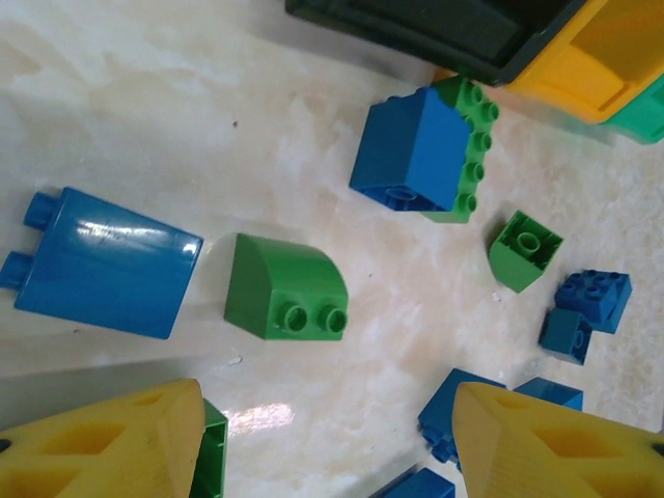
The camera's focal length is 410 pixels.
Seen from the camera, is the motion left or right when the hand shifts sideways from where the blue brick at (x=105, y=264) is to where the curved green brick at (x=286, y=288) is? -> Right.
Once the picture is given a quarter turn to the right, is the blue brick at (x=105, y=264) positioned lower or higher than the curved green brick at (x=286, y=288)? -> Higher.
